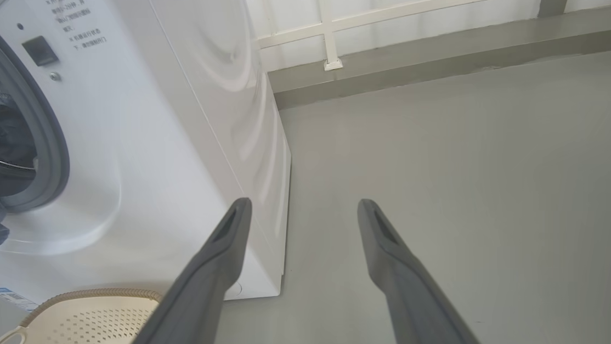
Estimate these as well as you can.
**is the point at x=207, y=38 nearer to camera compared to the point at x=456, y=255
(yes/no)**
Yes.

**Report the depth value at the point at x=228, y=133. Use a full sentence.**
The z-distance from the camera to the point at x=228, y=133 is 36.0 cm.

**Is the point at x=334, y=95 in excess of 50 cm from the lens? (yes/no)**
Yes.

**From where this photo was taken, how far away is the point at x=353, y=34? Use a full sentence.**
The depth of the point at x=353, y=34 is 118.0 cm.

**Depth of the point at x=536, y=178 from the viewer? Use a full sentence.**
The distance from the camera to the point at x=536, y=178 is 59.5 cm.

